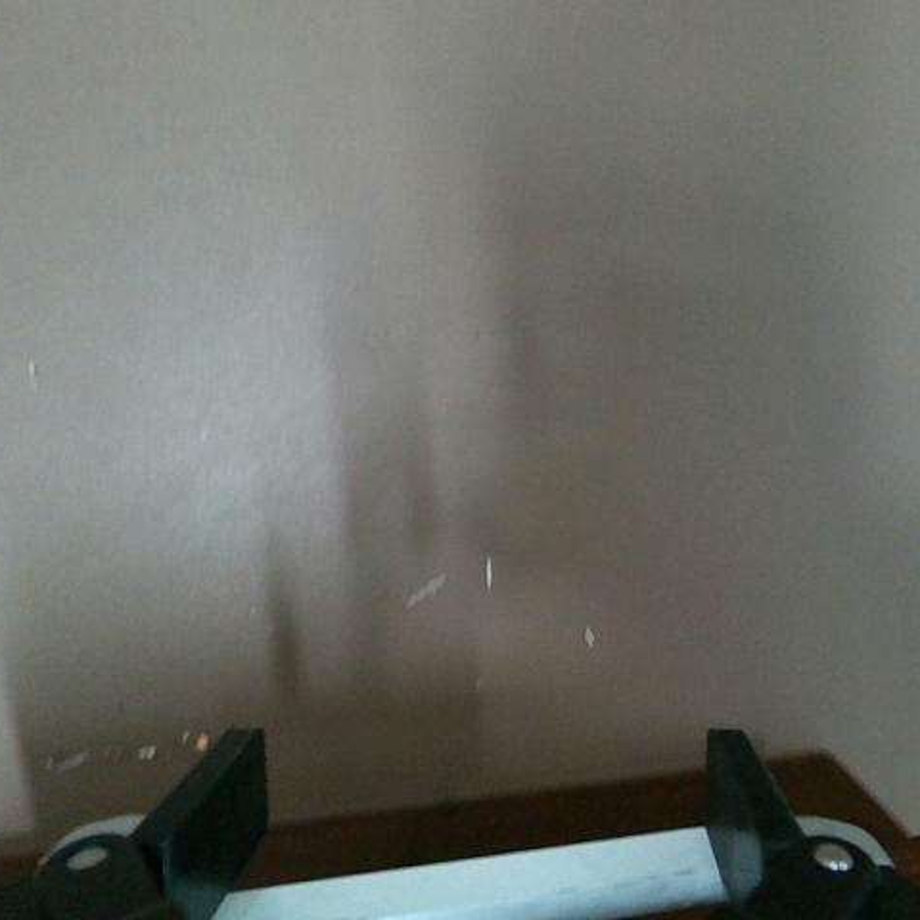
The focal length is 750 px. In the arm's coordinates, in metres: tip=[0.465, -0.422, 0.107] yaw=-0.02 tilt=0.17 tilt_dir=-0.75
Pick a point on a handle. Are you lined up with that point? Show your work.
Handle: at (487, 886)
Spot straight below the gripper: (464, 575)
Offset right in the picture ≈ -0.002 m
Offset up in the picture ≈ -0.022 m
Picture right, in the arm's axes = (cos(yaw), sin(yaw)) = (cos(-0.02), sin(-0.02)) = (1.000, -0.020)
Picture up, in the arm's axes = (-sin(yaw), cos(yaw)) = (0.020, 1.000)
Move = offset right × picture right + offset up × picture up = -0.002 × (1.000, -0.020) + (-0.022) × (0.020, 1.000) = (-0.002, -0.022) m
New position = tip + move = (0.465, -0.422) + (-0.002, -0.022) = (0.463, -0.444) m
Length of the move = √((-0.002)² + (-0.022)²) = 0.022 m
Lined up (within 0.02 m)? 0.022 ≥ 0.02, so no
